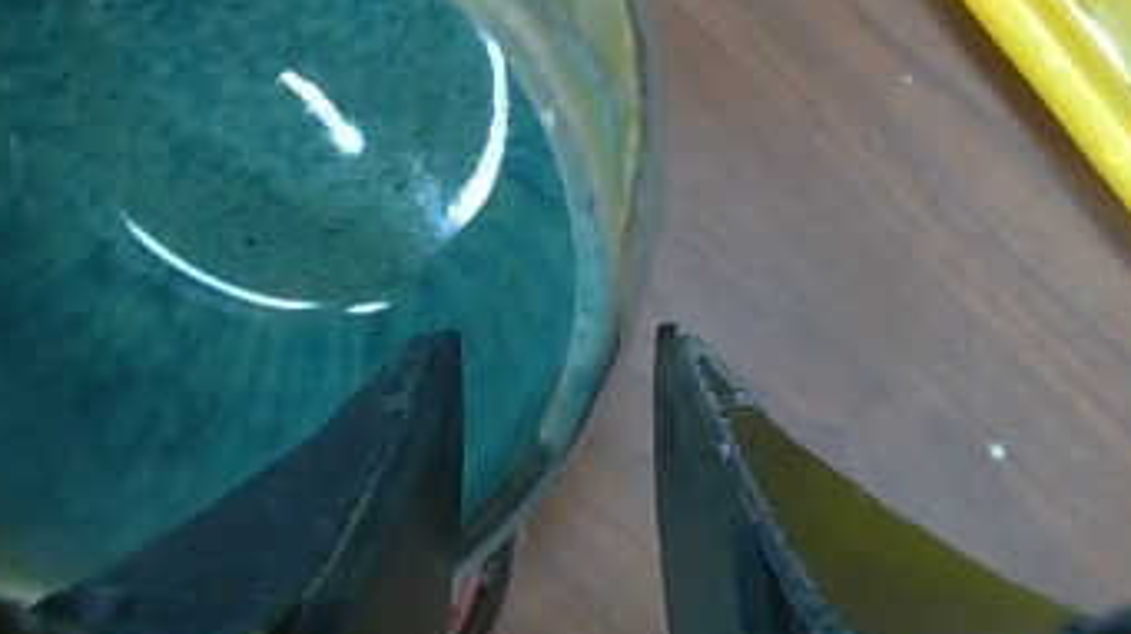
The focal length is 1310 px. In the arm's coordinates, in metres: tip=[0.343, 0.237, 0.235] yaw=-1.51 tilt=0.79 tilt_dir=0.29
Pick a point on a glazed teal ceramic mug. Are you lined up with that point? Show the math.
Glazed teal ceramic mug: pixel (197, 71)
Where the gripper would land if it went straight down: (554, 356)
Error right in the picture ≈ -0.058 m
Error up in the picture ≈ 0.032 m
Picture right, in the arm's axes = (cos(yaw), sin(yaw)) = (cos(-1.51), sin(-1.51)) = (0.061, -0.998)
Picture up, in the arm's axes = (-sin(yaw), cos(yaw)) = (0.998, 0.061)
Move = error right × picture right + error up × picture up = -0.058 × (0.061, -0.998) + 0.032 × (0.998, 0.061) = (0.028, 0.060) m
New position = tip + move = (0.343, 0.237) + (0.028, 0.060) = (0.371, 0.297) m
Length of the move = √(0.028² + 0.060²) = 0.066 m
Lined up (within 0.02 m)? 0.066 ≥ 0.02, so no
